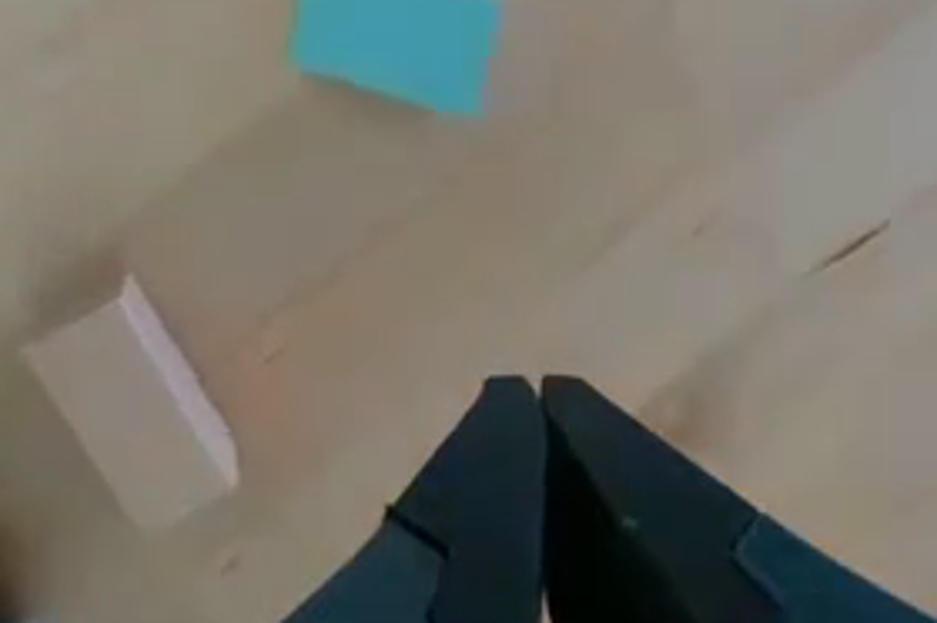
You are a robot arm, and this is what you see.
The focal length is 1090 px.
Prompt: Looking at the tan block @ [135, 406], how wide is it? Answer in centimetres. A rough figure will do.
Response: 4

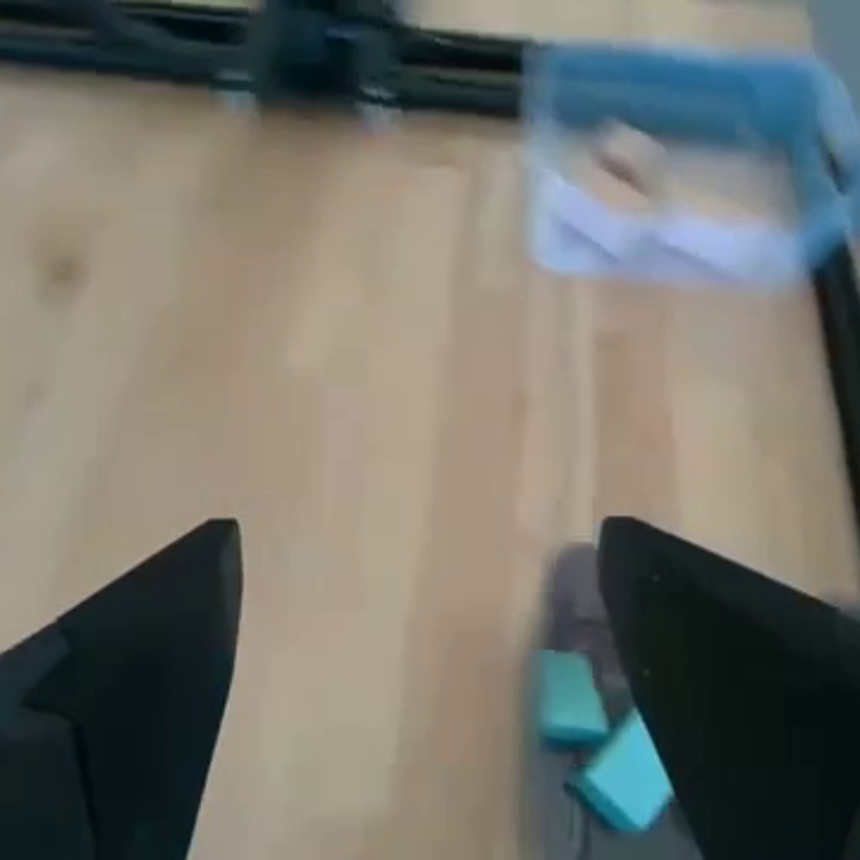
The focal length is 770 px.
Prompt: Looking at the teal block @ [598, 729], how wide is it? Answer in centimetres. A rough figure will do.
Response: 3

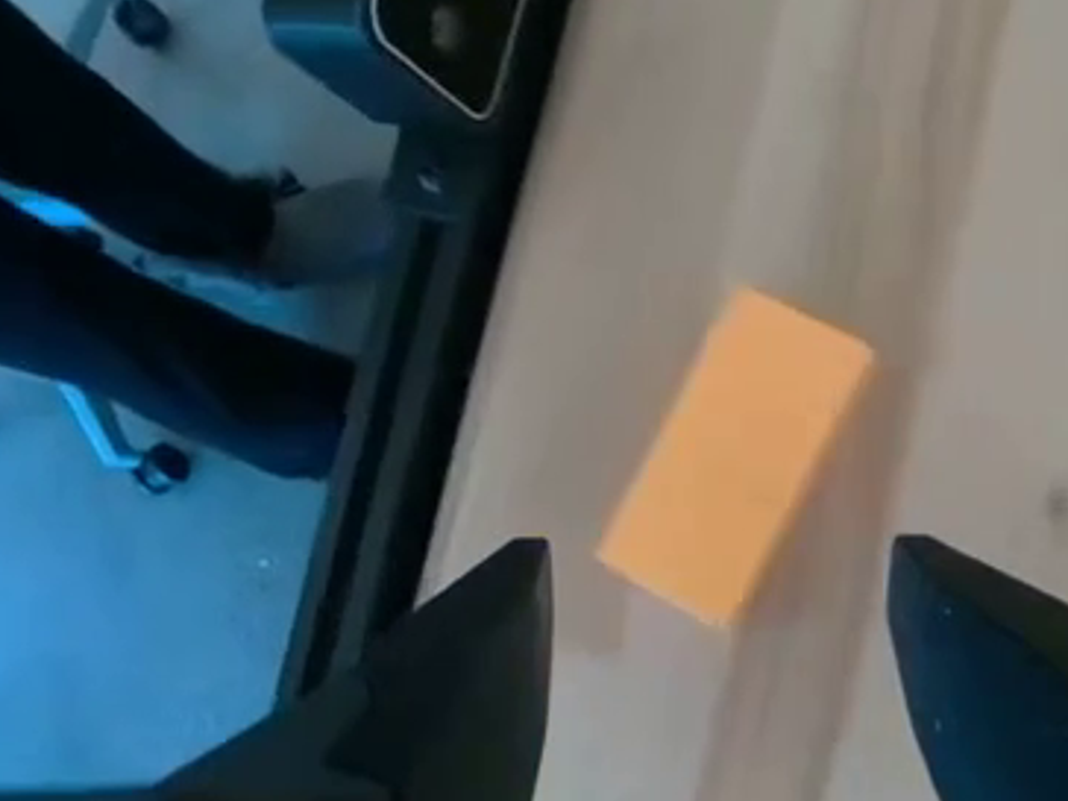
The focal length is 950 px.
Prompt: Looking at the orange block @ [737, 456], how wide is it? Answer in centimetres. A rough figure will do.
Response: 3

